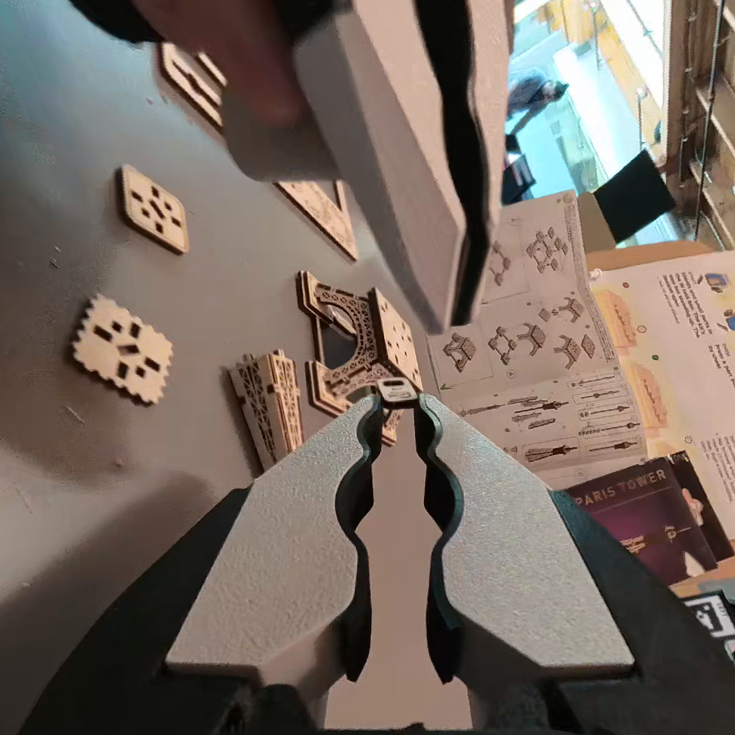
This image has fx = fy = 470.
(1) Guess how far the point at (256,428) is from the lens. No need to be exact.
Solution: 0.18 m.
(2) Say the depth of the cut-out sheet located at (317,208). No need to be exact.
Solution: 0.34 m.
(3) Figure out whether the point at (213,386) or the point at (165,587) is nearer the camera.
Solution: The point at (165,587).
